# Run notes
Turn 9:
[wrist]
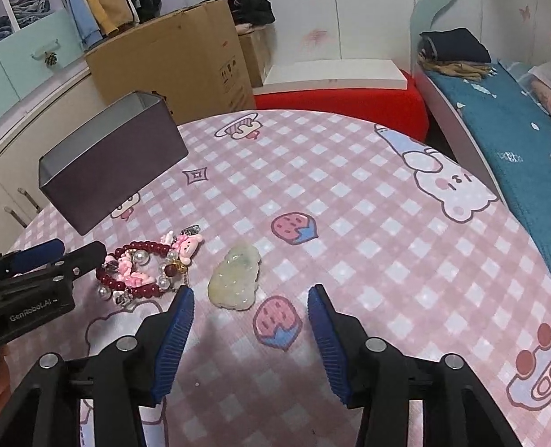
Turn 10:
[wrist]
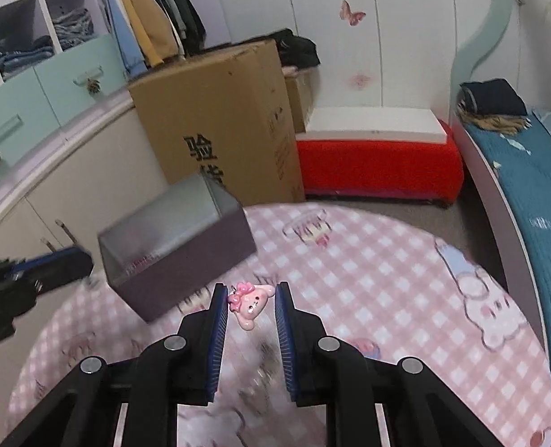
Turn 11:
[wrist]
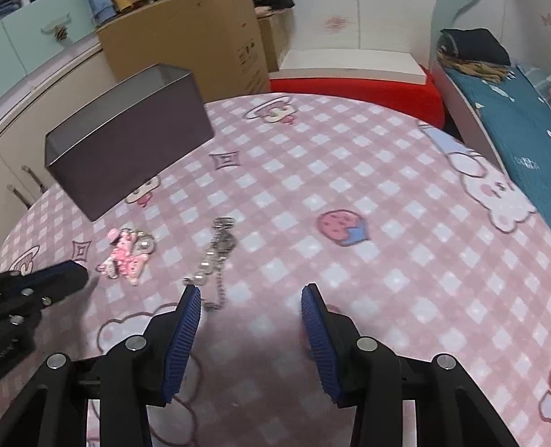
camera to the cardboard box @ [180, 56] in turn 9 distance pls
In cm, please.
Around 64.8cm.
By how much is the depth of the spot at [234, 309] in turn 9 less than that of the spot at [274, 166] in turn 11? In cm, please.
5.1cm.
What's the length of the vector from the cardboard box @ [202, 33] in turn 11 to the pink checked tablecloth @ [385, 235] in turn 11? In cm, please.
Around 72.8cm.
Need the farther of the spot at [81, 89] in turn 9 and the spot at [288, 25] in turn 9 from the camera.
The spot at [288, 25] in turn 9.
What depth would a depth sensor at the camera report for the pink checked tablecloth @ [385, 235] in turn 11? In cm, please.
Around 15.8cm.
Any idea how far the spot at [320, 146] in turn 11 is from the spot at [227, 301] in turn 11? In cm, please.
Around 13.9cm.
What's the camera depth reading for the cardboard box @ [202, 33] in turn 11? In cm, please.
Around 60.1cm.
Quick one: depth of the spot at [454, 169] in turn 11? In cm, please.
Around 18.1cm.
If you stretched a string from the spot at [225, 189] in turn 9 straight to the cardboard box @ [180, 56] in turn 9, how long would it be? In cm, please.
Around 65.4cm.
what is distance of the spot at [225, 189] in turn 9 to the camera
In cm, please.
Around 22.4cm.
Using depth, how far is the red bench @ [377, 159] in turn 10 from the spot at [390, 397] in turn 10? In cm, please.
Around 117.2cm.
